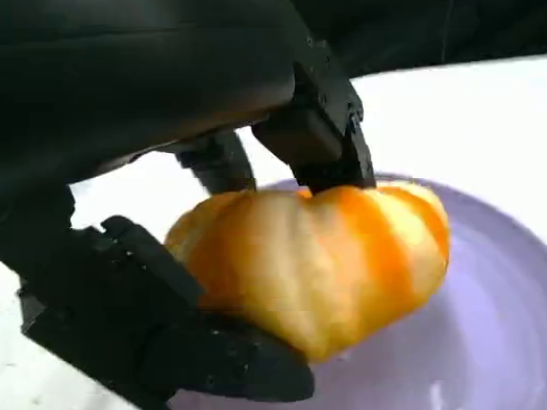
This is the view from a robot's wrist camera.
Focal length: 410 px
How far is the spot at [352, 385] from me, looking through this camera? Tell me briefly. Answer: The depth is 17.5 centimeters.
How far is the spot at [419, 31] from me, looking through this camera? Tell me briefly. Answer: The depth is 64.6 centimeters.
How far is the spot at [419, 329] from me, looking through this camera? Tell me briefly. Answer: The depth is 19.4 centimeters.
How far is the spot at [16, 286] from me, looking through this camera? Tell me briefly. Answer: The depth is 25.5 centimeters.
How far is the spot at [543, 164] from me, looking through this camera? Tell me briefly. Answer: The depth is 30.1 centimeters.
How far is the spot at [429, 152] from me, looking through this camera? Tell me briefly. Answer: The depth is 33.1 centimeters.
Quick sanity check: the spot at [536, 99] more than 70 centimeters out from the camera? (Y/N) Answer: N
